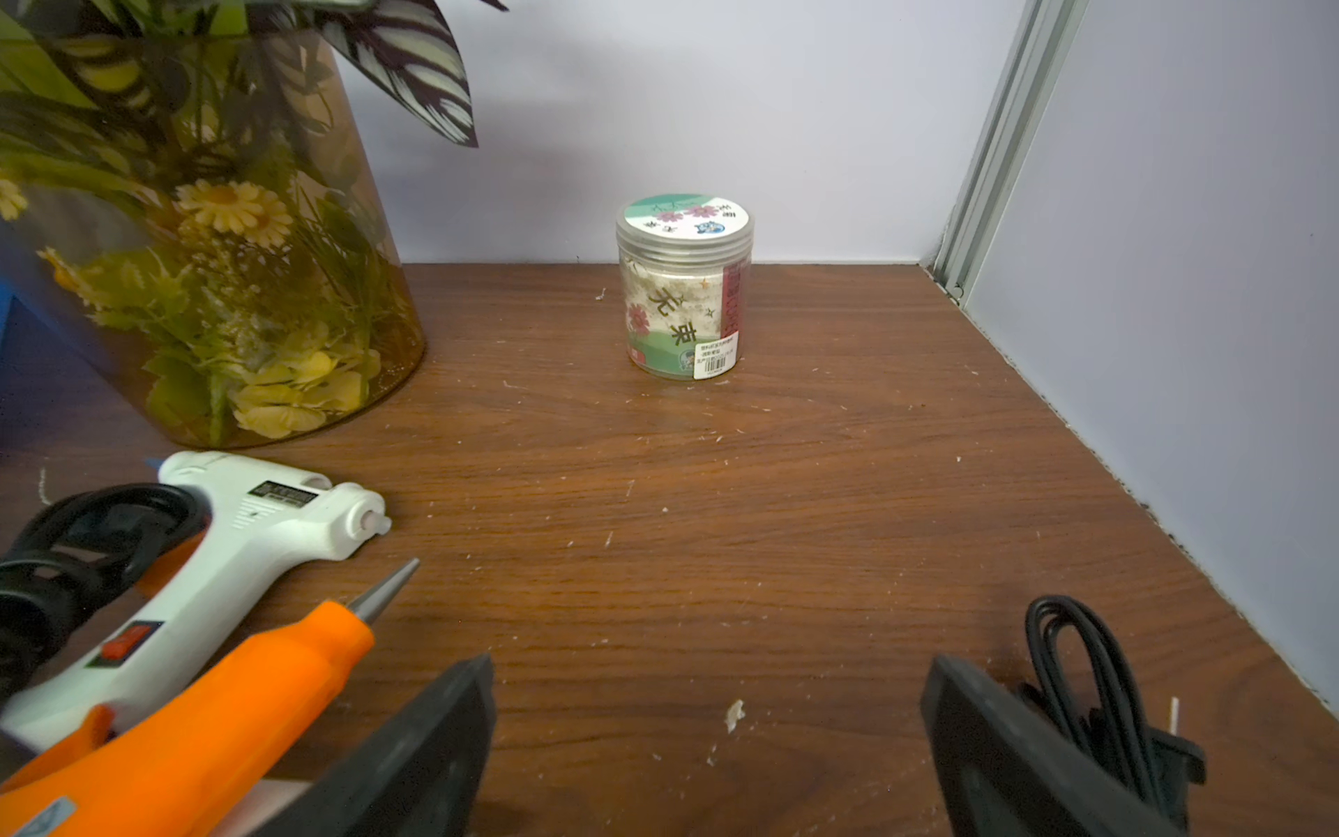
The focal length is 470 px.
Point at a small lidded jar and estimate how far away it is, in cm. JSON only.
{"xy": [683, 291], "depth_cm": 27.8}
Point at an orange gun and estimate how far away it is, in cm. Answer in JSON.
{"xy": [217, 718], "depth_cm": 11.9}
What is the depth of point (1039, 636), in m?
0.173
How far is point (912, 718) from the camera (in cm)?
16.8
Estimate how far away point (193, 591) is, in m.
0.172
